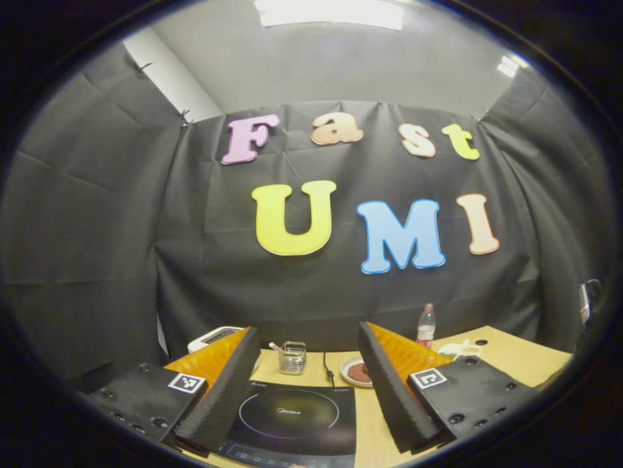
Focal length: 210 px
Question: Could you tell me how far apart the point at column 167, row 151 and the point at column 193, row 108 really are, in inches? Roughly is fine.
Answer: About 56in

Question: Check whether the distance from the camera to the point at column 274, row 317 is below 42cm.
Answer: No

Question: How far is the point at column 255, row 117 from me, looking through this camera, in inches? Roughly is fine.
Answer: About 40in

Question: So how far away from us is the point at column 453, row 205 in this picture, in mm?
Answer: About 779mm

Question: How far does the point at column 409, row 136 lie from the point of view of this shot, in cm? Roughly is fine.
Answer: About 91cm

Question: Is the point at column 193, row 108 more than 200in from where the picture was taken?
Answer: No

